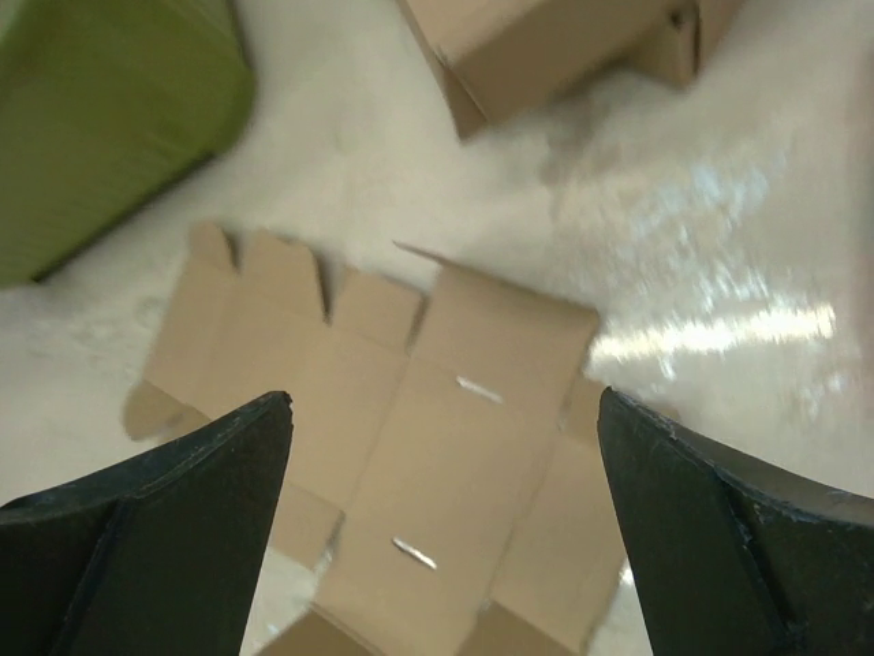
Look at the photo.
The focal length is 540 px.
how far sideways is the box located at (x=447, y=472) from the tool tip
No need to be exact. 1 millimetre to the right.
Along the gripper's forward direction, how far do the fingertips have left to the box located at (x=447, y=472)? No need to be exact. Approximately 59 millimetres.
